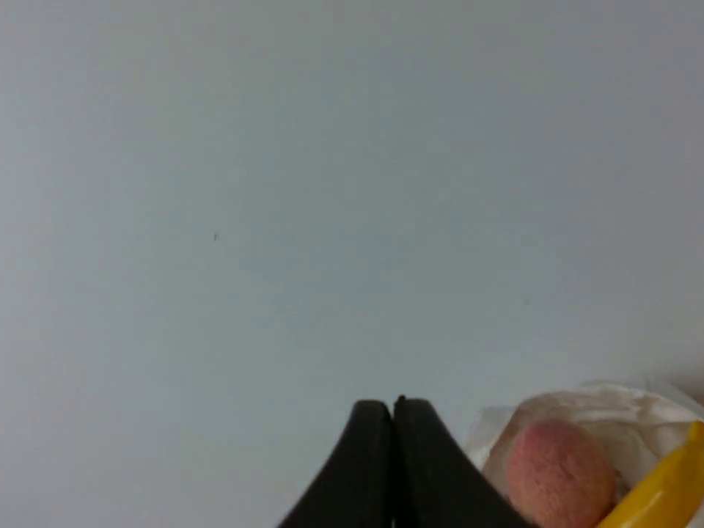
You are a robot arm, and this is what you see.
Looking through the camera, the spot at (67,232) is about 0.549 m away.
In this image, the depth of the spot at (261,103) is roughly 0.490 m.
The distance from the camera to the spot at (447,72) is 0.476 m.
